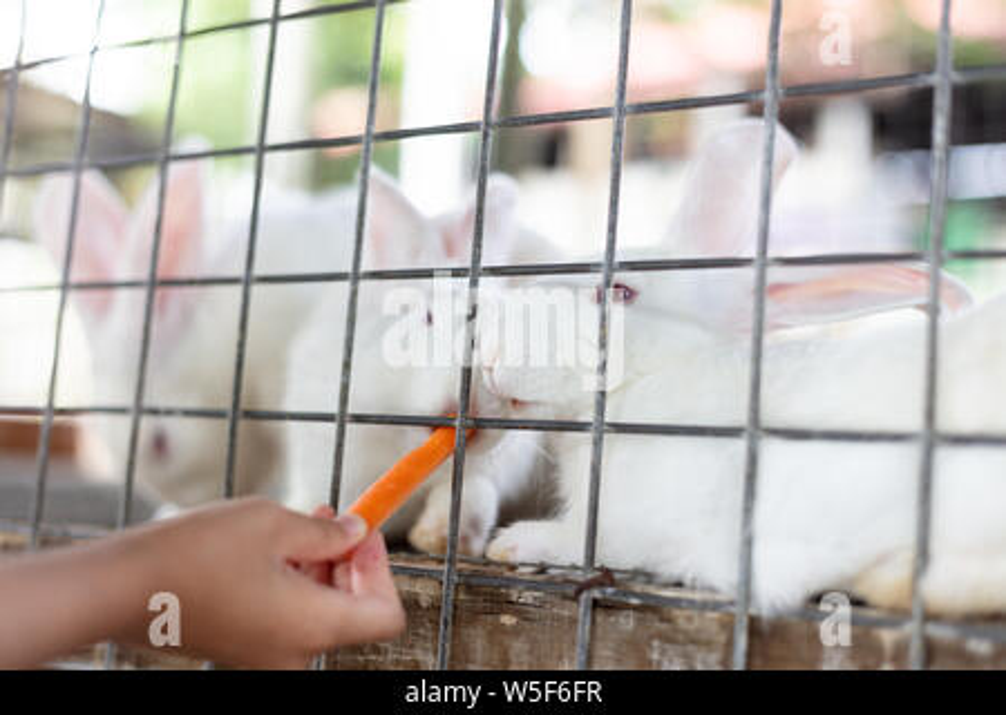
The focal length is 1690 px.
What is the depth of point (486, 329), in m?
0.691
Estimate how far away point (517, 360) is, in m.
0.689
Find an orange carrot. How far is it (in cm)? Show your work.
Location: (405, 477)
Opposite edges: (363, 517), (472, 430)
Apparent size = √((472 - 363)² + (517 - 430)²) = 139 px
Physical size ≈ 5.5 cm
Depth = focal length · physical size / apparent size = 1690 · 5.5 / 139 = 66.9 cm
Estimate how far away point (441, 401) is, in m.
0.745
